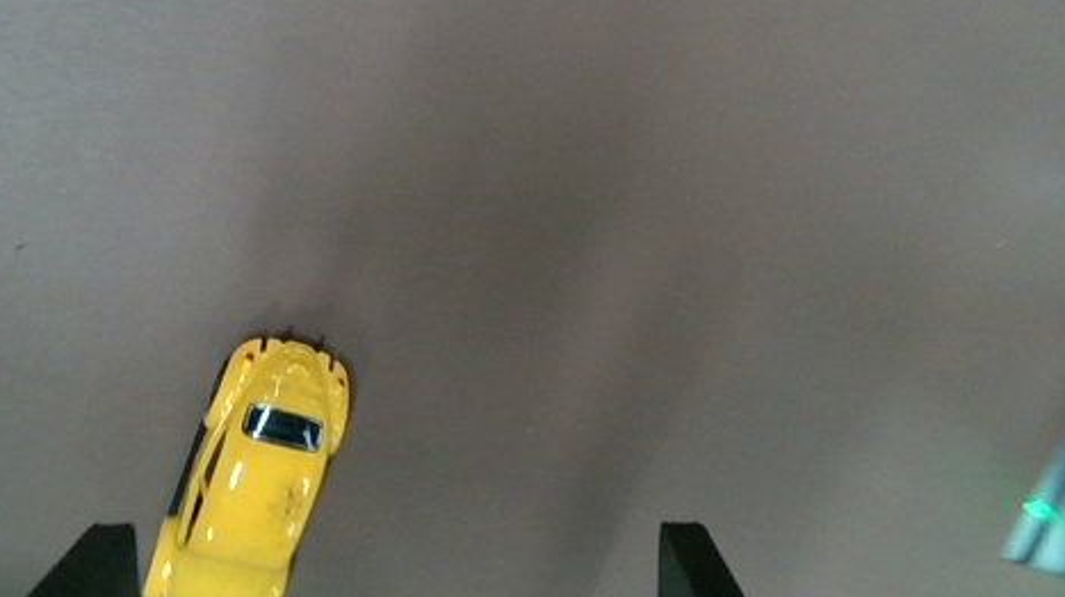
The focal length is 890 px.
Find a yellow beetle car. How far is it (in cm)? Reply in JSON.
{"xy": [249, 486], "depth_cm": 28.7}
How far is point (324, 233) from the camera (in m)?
0.309
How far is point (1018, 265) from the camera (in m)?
0.386
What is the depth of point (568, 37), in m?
0.315
